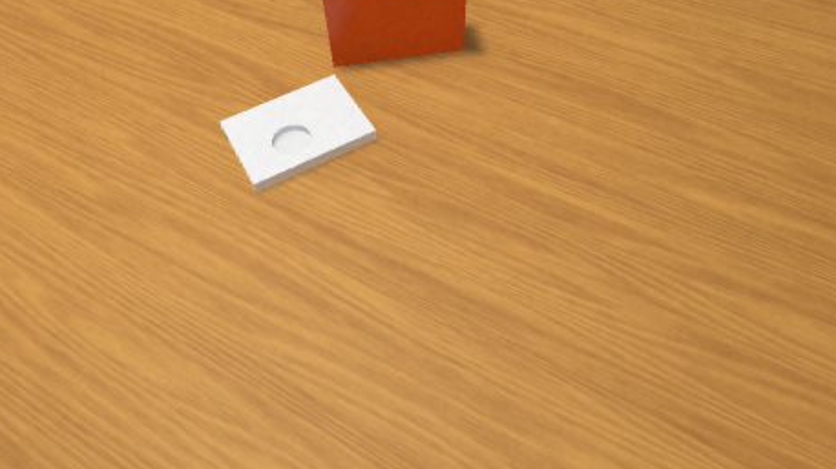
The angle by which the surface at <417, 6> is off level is 90°.
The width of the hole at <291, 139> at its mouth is 2.5 cm.
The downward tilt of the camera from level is 57°.
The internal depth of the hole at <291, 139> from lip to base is 0.6 cm.
